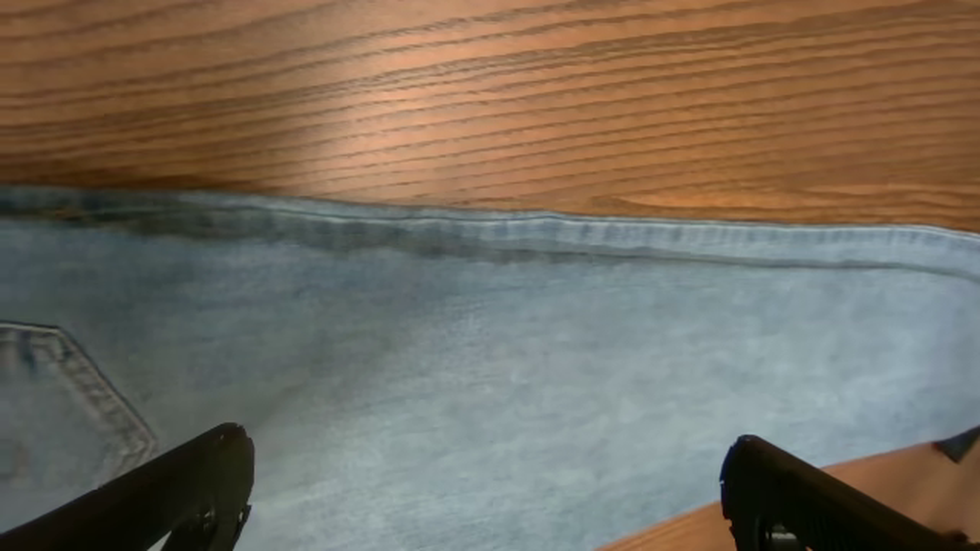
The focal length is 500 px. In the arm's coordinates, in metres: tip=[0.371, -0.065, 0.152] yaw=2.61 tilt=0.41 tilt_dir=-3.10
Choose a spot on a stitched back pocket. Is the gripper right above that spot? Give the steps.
Stitched back pocket: pixel (69, 398)
Going straight down, the gripper lands at: (376, 273)
Error right in the picture ~ -0.132 m
Error up in the picture ~ -0.046 m
Picture right, in the arm's axes = (cos(yaw), sin(yaw)) = (cos(2.61), sin(2.61)) = (-0.862, 0.507)
Picture up, in the arm's axes = (-sin(yaw), cos(yaw)) = (-0.507, -0.862)
Move = error right * picture right + error up * picture up = -0.132 * (-0.862, 0.507) + (-0.046) * (-0.507, -0.862) = (0.137, -0.027) m
Target = tip + move = (0.371, -0.065) + (0.137, -0.027) = (0.508, -0.092) m
Length of the move = sqrt(0.137**2 + (-0.027)**2) = 0.140 m
Lined up (within 0.02 m)? 0.140 >= 0.02, so no
